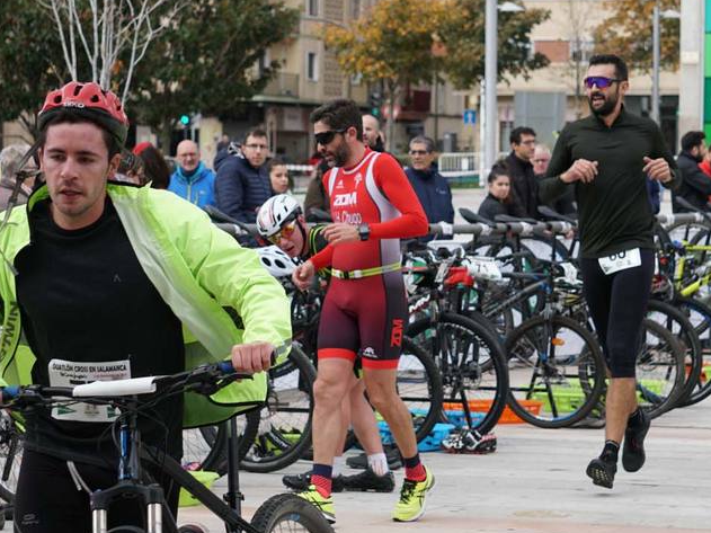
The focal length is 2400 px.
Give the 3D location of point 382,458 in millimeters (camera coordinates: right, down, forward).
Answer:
(138, 979, 12232)

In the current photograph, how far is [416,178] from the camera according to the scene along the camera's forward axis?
1901cm

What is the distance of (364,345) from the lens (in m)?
11.7

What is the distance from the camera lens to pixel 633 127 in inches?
518

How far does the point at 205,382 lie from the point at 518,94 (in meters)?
37.6

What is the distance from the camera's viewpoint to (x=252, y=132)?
20.4 m

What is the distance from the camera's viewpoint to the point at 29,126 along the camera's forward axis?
60061mm

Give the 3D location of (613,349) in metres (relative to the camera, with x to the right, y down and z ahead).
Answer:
(1.38, 0.45, 12.83)

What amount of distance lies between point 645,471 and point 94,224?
790 centimetres

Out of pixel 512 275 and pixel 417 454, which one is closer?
pixel 417 454

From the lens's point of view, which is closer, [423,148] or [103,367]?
[103,367]

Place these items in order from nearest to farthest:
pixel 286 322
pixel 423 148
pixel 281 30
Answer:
pixel 286 322 → pixel 423 148 → pixel 281 30

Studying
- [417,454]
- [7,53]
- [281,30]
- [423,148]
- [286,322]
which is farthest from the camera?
[281,30]

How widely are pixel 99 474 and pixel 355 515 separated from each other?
600 centimetres

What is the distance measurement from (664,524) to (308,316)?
316cm

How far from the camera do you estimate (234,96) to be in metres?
72.1

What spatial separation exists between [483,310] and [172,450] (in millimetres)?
9734

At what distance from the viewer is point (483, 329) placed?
46.0 feet

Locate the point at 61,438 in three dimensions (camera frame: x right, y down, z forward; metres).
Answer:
(-0.72, 0.42, 5.85)

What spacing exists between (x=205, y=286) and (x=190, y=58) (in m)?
65.0

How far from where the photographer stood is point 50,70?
209 ft

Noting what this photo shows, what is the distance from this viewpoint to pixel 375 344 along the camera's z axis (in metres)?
11.6

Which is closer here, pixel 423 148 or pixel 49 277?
pixel 49 277
